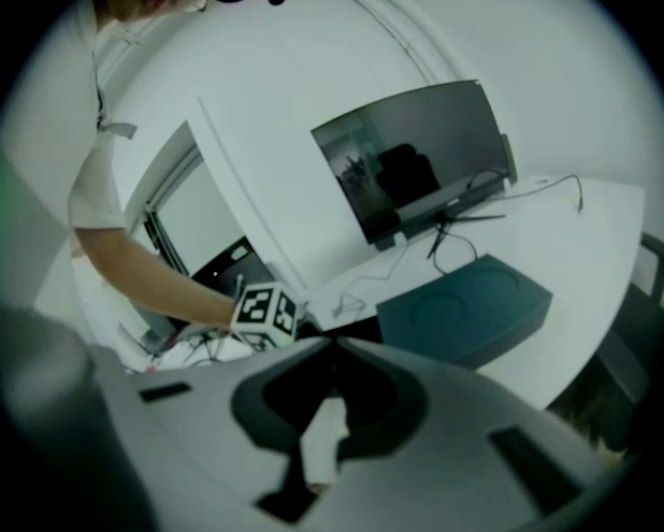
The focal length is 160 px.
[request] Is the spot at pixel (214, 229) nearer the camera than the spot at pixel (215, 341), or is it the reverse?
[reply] spot at pixel (215, 341)
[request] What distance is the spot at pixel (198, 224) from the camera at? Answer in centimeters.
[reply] 84.9
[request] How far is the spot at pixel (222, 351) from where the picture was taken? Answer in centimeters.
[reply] 56.5
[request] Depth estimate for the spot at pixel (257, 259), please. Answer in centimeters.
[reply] 62.2
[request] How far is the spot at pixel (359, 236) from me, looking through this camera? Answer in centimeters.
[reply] 69.7
